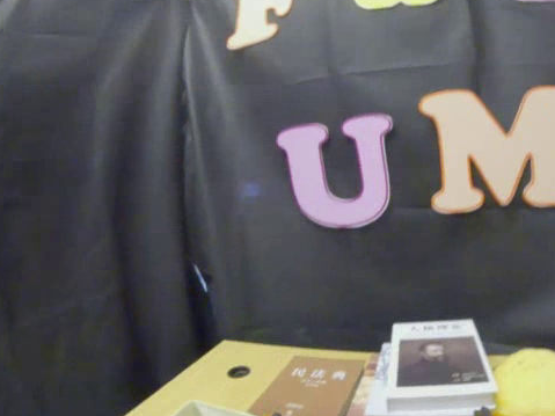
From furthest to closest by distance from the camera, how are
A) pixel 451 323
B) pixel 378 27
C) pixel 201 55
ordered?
pixel 201 55 > pixel 378 27 > pixel 451 323

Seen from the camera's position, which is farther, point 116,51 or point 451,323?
point 116,51

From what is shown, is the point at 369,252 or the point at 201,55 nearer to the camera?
the point at 369,252

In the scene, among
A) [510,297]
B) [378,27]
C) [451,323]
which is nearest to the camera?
[451,323]

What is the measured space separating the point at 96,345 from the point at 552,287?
1132 millimetres

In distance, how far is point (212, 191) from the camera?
113.2 centimetres

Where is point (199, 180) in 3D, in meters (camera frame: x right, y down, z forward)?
(-0.239, -0.102, 1.147)

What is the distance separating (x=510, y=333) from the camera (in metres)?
0.76

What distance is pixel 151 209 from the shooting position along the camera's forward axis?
105.5cm

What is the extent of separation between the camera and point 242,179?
3.604ft

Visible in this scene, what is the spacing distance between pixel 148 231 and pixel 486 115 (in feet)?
3.04

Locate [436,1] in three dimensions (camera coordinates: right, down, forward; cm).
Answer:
(33.7, -62.5, 77.3)

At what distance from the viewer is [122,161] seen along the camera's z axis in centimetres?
100.0

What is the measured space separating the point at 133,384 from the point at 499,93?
122.7 cm

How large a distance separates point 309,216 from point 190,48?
77.3 centimetres

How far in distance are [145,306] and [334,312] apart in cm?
53.4

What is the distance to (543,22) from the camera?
2.096 ft

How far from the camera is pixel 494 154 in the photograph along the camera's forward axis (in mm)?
757

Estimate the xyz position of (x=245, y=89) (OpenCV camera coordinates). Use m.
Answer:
(-0.114, -0.403, 1.089)

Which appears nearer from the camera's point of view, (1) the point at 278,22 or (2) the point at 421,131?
(2) the point at 421,131

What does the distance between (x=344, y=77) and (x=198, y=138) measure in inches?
18.52

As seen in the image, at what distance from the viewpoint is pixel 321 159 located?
99.7 centimetres

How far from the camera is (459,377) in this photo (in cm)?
46.9
